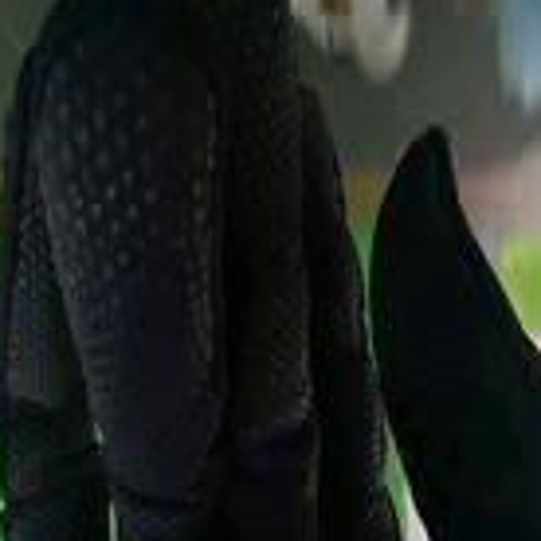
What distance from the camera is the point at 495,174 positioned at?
0.351 metres

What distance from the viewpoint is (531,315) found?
2.629 m

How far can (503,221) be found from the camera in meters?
0.473

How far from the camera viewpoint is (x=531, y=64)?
0.755 feet

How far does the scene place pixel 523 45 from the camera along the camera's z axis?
0.706 feet

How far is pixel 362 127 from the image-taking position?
262 millimetres

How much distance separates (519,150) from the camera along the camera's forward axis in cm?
32.0

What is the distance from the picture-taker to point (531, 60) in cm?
22.6

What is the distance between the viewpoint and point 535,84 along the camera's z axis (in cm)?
24.7
